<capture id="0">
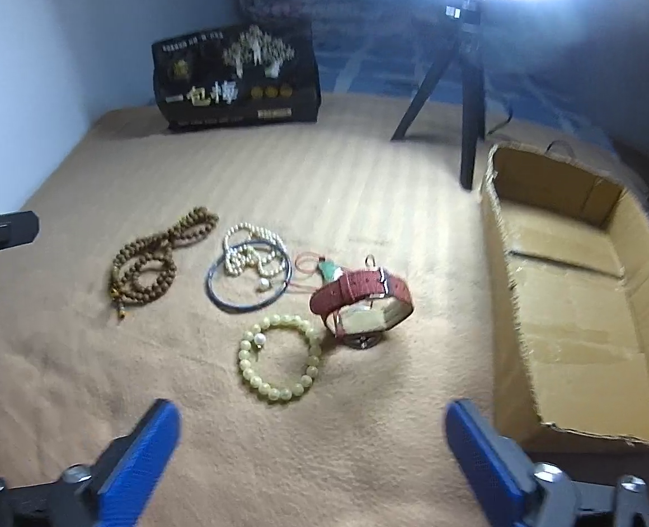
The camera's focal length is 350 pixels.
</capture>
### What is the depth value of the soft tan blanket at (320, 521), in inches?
Roughly 6.1 inches.

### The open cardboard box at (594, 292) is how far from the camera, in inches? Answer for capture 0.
Roughly 9.5 inches.

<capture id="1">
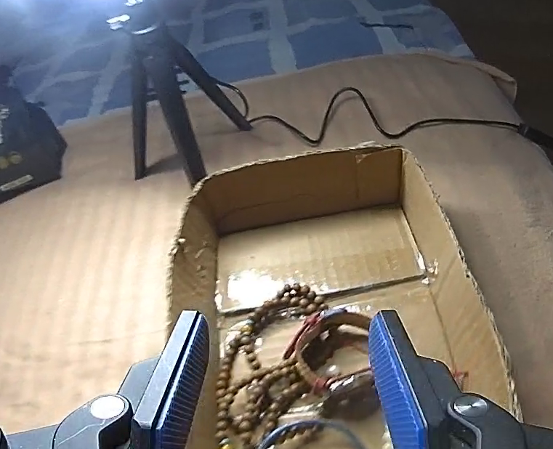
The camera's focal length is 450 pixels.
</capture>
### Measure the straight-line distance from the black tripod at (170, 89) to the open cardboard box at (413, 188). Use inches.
Roughly 8.3 inches.

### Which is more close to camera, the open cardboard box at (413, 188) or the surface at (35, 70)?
The open cardboard box at (413, 188).

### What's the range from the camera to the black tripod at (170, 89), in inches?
Roughly 14.0 inches.

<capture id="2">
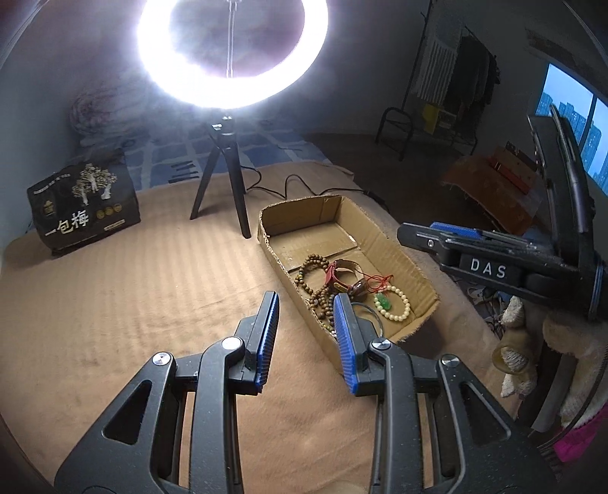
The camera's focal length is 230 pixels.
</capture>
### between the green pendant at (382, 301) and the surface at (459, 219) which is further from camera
The surface at (459, 219).

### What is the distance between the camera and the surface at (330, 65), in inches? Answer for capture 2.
Roughly 55.6 inches.

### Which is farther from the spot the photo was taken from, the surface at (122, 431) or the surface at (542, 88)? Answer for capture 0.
The surface at (542, 88).

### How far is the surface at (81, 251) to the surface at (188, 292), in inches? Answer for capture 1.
Roughly 6.8 inches.

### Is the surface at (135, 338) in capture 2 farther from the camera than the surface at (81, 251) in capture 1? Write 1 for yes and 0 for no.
0

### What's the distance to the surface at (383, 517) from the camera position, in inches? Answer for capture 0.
Roughly 6.1 inches.

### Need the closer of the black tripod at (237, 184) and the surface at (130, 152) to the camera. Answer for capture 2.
The black tripod at (237, 184).

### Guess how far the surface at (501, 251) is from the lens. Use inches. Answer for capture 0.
Roughly 8.2 inches.

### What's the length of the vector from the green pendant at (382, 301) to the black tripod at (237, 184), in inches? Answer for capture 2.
Roughly 11.6 inches.

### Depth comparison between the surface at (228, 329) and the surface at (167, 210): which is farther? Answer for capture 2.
The surface at (167, 210).

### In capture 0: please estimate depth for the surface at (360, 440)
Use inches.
Roughly 7.4 inches.

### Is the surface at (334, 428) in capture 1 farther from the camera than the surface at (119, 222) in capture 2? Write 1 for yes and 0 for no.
0

